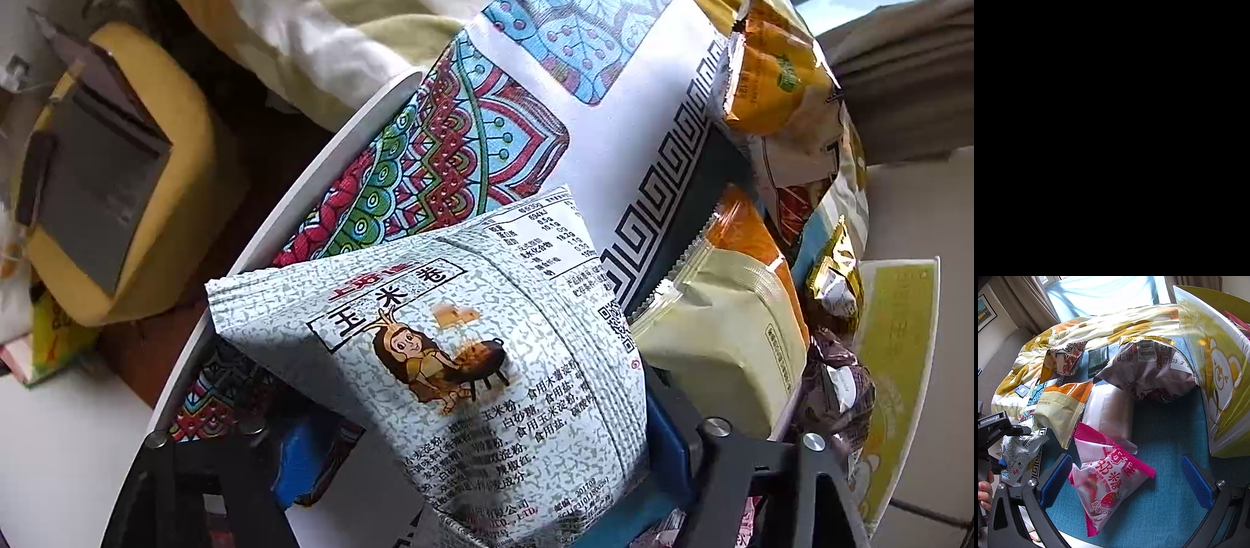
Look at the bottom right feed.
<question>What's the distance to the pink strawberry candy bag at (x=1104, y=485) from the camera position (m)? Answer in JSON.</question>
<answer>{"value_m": 0.104}</answer>
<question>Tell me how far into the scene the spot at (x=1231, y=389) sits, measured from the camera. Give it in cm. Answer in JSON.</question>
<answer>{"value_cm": 5.9}</answer>
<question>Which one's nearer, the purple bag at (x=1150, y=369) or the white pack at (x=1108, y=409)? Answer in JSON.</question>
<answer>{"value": "purple bag"}</answer>
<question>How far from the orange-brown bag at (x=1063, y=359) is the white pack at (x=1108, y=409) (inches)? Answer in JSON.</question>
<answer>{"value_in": 6.1}</answer>
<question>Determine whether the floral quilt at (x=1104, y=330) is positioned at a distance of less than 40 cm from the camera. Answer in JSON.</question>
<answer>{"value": false}</answer>
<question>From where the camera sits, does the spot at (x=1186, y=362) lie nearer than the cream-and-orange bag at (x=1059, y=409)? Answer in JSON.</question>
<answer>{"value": true}</answer>
